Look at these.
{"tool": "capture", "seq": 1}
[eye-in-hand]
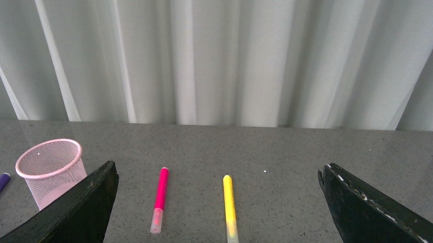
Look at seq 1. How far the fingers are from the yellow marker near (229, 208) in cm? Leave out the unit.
33.8
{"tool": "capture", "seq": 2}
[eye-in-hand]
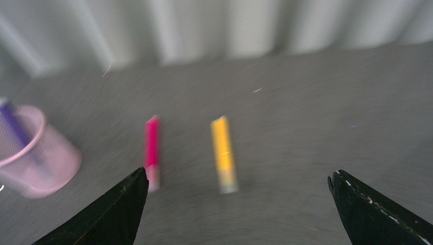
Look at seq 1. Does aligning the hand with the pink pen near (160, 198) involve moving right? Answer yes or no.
no
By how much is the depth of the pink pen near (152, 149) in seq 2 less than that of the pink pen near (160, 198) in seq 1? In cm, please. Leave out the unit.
7.8
